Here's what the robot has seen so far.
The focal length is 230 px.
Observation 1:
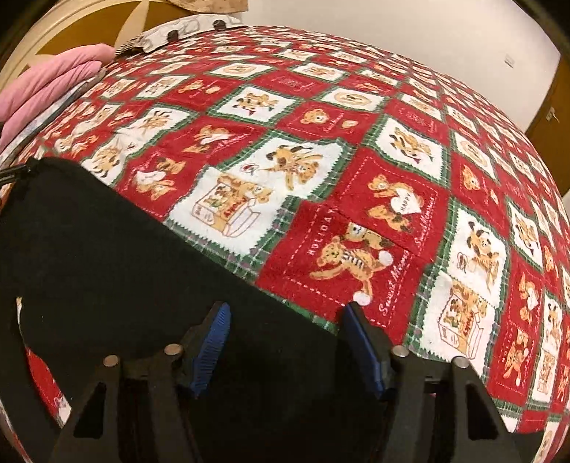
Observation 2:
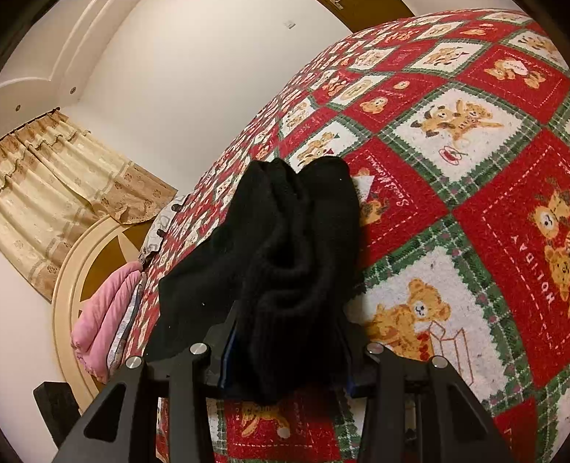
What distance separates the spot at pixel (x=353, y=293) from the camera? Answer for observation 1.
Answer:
Depth: 12.1 centimetres.
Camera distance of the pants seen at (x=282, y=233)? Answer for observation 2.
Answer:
About 9.8 centimetres.
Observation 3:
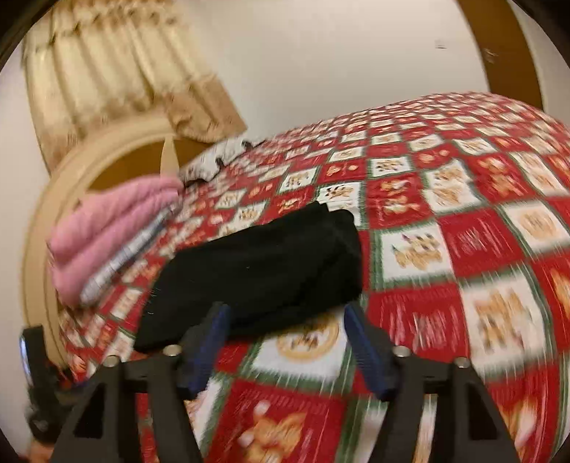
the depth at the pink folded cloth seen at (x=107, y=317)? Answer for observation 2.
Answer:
Depth: 65.1 centimetres.
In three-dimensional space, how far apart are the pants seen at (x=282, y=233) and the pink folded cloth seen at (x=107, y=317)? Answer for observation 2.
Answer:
Roughly 97.0 centimetres in a straight line.
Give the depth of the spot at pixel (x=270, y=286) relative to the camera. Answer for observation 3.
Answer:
About 18.0 centimetres.
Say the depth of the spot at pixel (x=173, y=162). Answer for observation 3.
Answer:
Approximately 115.5 centimetres.
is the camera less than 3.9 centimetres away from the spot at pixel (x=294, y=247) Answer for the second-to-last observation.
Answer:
No.
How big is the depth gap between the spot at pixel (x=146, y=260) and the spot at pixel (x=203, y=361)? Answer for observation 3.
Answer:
by 41.2 centimetres
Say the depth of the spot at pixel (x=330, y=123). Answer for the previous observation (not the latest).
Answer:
Approximately 23.4 centimetres.
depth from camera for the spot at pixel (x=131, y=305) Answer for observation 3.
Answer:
The depth is 33.2 centimetres.
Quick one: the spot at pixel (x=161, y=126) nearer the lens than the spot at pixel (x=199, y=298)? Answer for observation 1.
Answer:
No.
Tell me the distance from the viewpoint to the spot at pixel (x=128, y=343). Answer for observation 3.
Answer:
Roughly 24.6 centimetres from the viewpoint.
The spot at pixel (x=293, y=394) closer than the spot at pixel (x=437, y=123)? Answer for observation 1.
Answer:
Yes.
